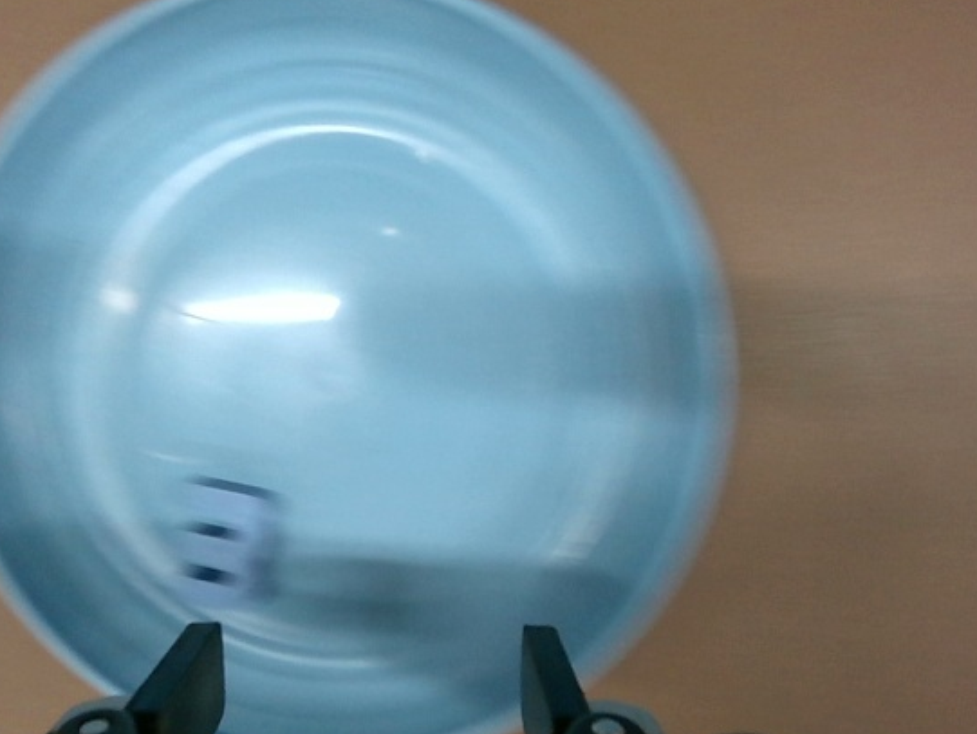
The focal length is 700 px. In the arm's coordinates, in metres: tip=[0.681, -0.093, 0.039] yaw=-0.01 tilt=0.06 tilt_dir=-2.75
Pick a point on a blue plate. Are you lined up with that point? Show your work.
Blue plate: pixel (65, 190)
Spot straight below the gripper: (385, 617)
Error right in the picture ≈ -0.079 m
Error up in the picture ≈ 0.119 m
Picture right, in the arm's axes = (cos(yaw), sin(yaw)) = (cos(-0.01), sin(-0.01)) = (1.000, -0.010)
Picture up, in the arm's axes = (-sin(yaw), cos(yaw)) = (0.010, 1.000)
Move = error right × picture right + error up × picture up = -0.079 × (1.000, -0.010) + 0.119 × (0.010, 1.000) = (-0.078, 0.120) m
Target = tip + move = (0.681, -0.093) + (-0.078, 0.120) = (0.603, 0.027) m
Distance to move = √((-0.078)² + 0.120²) = 0.143 m
Lined up (within 0.02 m)? 0.143 ≥ 0.02, so no
